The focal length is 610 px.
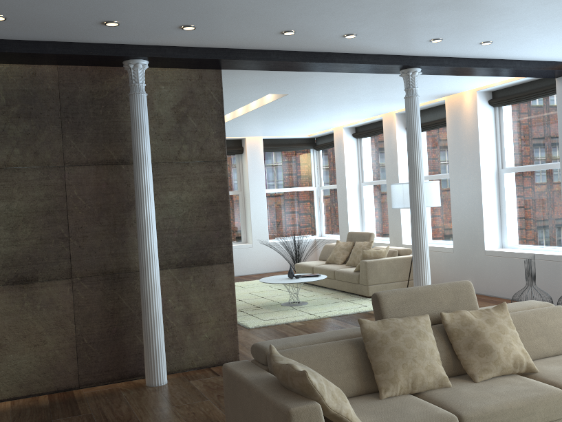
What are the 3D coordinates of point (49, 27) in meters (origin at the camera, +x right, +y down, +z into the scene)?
(-1.76, -1.39, 4.58)

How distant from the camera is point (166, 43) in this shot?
5.26m

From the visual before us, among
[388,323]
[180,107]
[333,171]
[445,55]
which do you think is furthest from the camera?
[333,171]

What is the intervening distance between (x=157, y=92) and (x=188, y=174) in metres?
0.82

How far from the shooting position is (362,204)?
12.7 m

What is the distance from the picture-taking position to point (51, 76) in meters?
5.35

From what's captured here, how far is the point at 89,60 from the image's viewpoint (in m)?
5.26

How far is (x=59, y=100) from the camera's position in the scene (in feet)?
17.6

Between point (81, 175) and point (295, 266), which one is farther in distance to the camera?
point (295, 266)

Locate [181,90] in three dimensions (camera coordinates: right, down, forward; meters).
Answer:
(-0.96, -1.15, 5.82)

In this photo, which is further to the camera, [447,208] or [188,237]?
[447,208]

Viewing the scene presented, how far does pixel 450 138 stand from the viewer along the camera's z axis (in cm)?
960

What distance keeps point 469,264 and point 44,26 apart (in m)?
7.05

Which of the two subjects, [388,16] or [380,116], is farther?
[380,116]

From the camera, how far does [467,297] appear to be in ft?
13.9

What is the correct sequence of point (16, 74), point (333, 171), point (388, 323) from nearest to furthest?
1. point (388, 323)
2. point (16, 74)
3. point (333, 171)

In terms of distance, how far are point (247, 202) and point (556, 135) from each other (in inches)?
270

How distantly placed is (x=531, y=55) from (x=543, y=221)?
2.64 m

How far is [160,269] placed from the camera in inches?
225

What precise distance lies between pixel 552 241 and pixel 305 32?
5045 millimetres

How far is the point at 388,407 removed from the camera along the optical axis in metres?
3.41

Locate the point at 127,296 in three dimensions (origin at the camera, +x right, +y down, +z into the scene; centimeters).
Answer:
(-142, 79, 559)

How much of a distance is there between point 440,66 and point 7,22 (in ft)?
14.0
